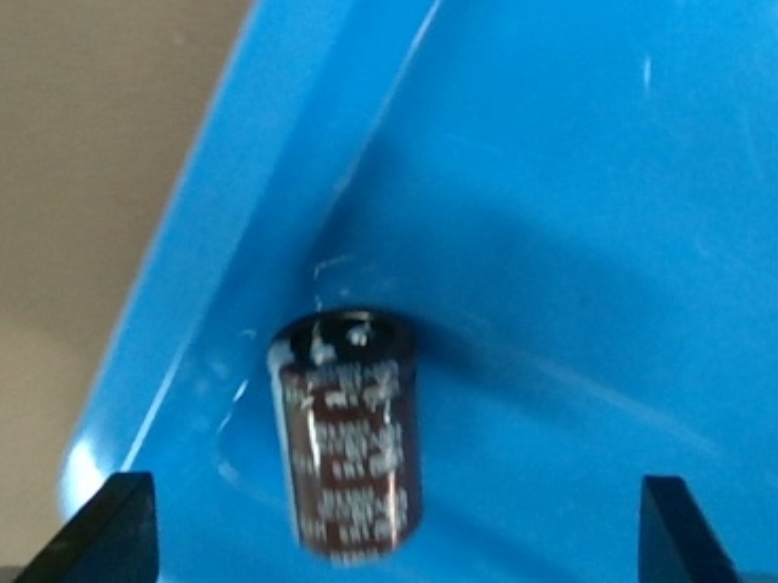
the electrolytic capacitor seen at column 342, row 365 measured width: 0.026 meters.
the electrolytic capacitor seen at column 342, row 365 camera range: 0.157 meters.
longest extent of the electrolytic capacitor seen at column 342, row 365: 0.050 meters.
